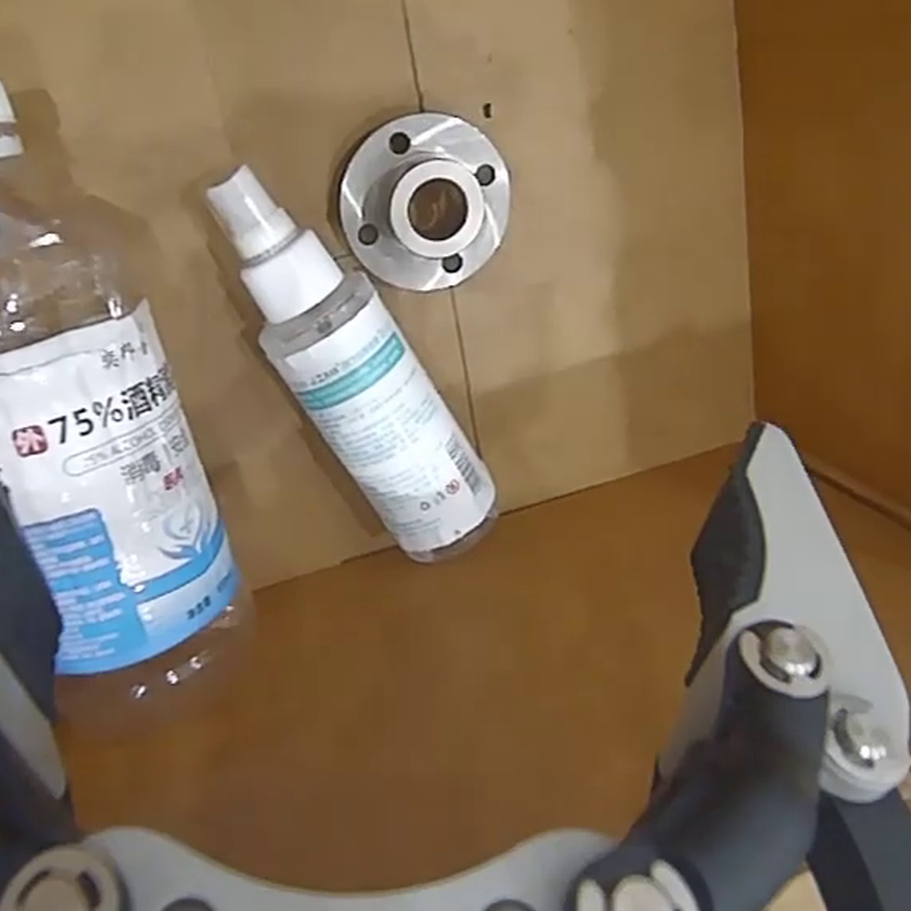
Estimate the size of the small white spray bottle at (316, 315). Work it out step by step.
True span ≈ 13.8 cm
Edge pixels: (224, 182), (473, 543)
Span in pixels = √((473 − 224)² + (543 − 182)²) = 439 px
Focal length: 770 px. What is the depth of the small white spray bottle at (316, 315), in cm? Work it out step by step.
Depth = focal length × true span / span in pixels = 770 × 13.8 / 439 = 24.2 cm
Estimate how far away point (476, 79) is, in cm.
24.2
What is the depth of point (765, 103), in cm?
24.6
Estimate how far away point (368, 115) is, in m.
0.238
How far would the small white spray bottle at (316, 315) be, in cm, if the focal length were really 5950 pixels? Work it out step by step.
Depth = focal length × true span / span in pixels = 5950 × 13.8 / 439 = 187.0 cm
